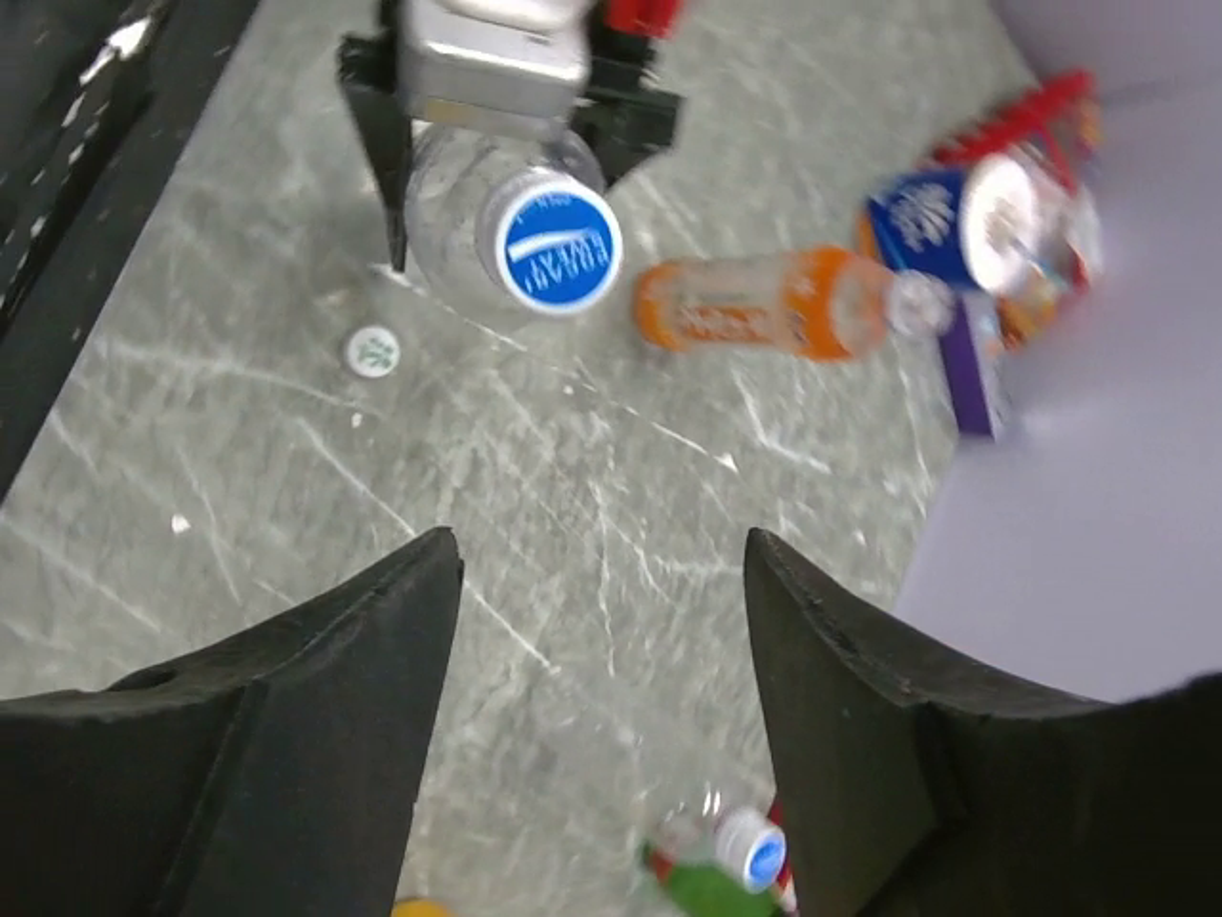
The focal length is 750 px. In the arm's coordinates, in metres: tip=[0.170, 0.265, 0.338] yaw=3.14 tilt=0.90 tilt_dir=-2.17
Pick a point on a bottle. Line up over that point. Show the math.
Bottle: pixel (821, 304)
Going straight down, the gripper lands at: (282, 406)
Gap right in the picture: about 0.233 m
Gap up in the picture: about 0.052 m
Picture right, in the arm's axes = (cos(yaw), sin(yaw)) = (cos(3.14), sin(3.14)) = (-1.000, 0.002)
Picture up, in the arm's axes = (-sin(yaw), cos(yaw)) = (-0.002, -1.000)
Move = gap right * picture right + gap up * picture up = 0.233 * (-1.000, 0.002) + 0.052 * (-0.002, -1.000) = (-0.233, -0.052) m
New position = tip + move = (0.170, 0.265) + (-0.233, -0.052) = (-0.063, 0.213) m
Length of the move = sqrt((-0.233)^2 + (-0.052)^2) = 0.239 m
Lined up before moving (within 0.02 m)? 0.239 >= 0.02, so no
